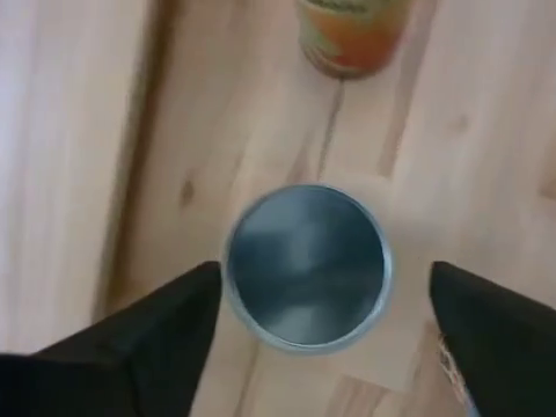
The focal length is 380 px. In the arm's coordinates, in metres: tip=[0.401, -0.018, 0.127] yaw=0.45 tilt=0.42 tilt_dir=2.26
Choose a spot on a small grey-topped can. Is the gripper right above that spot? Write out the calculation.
Small grey-topped can: at (306, 250)
Spot straight below the gripper: (328, 269)
Offset right in the image ≈ -0.008 m
Offset up in the image ≈ 0.006 m
Image right, in the arm's axes = (cos(yaw), sin(yaw)) = (cos(0.45), sin(0.45)) = (0.900, 0.435)
Image up, in the arm's axes = (-sin(yaw), cos(yaw)) = (-0.435, 0.900)
Move = offset right * image right + offset up * image up = -0.008 * (0.900, 0.435) + 0.006 * (-0.435, 0.900) = (-0.010, 0.002) m
Goal = tip + move = (0.401, -0.018) + (-0.010, 0.002) = (0.391, -0.016) m
Distance to move = sqrt((-0.010)^2 + 0.002^2) = 0.010 m
Lined up (within 0.02 m)? 0.010 < 0.02, so yes
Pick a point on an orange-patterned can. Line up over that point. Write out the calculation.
Orange-patterned can: at (350, 28)
Spot straight below the gripper: (328, 269)
Offset right in the image ≈ 0.010 m
Offset up in the image ≈ 0.104 m
Image right, in the arm's axes = (cos(yaw), sin(yaw)) = (cos(0.45), sin(0.45)) = (0.900, 0.435)
Image up, in the arm's axes = (-sin(yaw), cos(yaw)) = (-0.435, 0.900)
Move = offset right * image right + offset up * image up = 0.010 * (0.900, 0.435) + 0.104 * (-0.435, 0.900) = (-0.036, 0.098) m
Goal = tip + move = (0.401, -0.018) + (-0.036, 0.098) = (0.365, 0.080) m
Distance to move = sqrt((-0.036)^2 + 0.098^2) = 0.104 m
Lined up before moving (within 0.02 m)? 0.104 >= 0.02, so no
